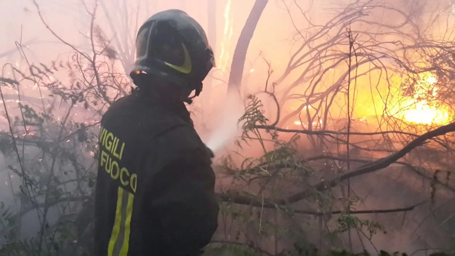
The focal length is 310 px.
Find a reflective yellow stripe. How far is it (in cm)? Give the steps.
Position in the image: (127, 225)
Opposite edges: (124, 255), (131, 193)
Size in pixels = √((131 - 124)² + (255 - 193)²) = 62 px
Physical size ≈ 20.2 cm
Depth = focal length · physical size / size in pixels = 310 · 20.2 / 62 = 101.0 cm
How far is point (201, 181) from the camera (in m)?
0.984
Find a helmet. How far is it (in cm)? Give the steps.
Position in the image: (173, 50)
Opposite edges: (140, 27), (206, 74)
Size in pixels = √((206 - 140)² + (74 - 27)²) = 81 px
Physical size ≈ 28.2 cm
Depth = focal length · physical size / size in pixels = 310 · 28.2 / 81 = 107.9 cm
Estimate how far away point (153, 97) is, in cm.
102.4
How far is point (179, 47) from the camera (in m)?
1.086
